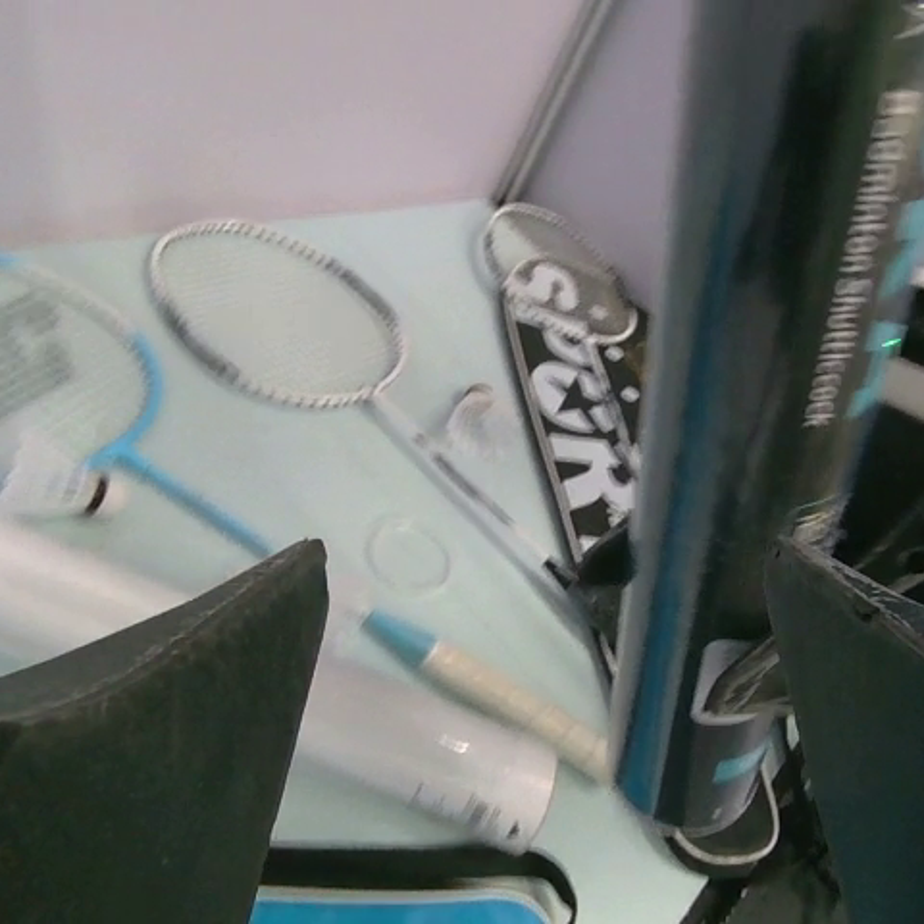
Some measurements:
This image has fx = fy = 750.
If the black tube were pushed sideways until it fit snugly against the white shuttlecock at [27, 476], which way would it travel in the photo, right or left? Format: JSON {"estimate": "left"}
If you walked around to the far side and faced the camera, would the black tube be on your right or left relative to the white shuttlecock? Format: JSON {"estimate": "left"}
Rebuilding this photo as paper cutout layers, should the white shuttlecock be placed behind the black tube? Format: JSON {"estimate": "yes"}
